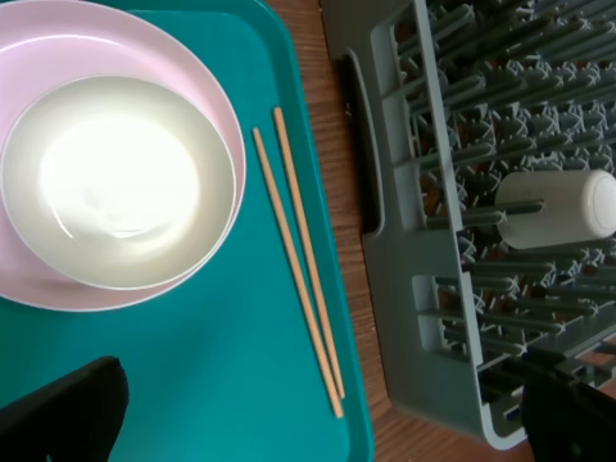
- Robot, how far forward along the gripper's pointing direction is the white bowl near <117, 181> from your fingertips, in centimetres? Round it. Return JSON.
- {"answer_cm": 18}
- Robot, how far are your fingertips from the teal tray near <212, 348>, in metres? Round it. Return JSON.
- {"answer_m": 0.22}
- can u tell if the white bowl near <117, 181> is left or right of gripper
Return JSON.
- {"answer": "left"}
